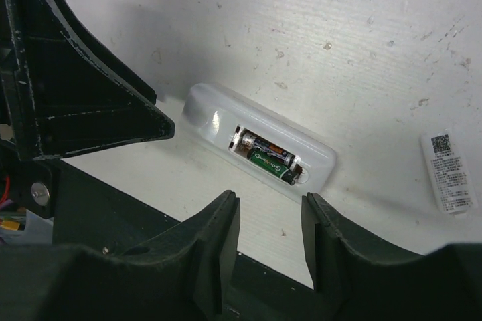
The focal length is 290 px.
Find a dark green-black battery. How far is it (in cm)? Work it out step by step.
Location: (264, 160)
Opposite edges: (249, 151), (295, 178)
Span in the image = √((295 − 249)² + (178 − 151)²) = 53 px
Actual span ≈ 4.1 cm
Depth = focal length × actual span ÷ span in the image = 290 × 4.1 ÷ 53 = 22.4 cm
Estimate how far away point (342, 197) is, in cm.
23.0
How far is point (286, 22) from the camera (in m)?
0.219
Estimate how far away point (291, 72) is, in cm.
22.5
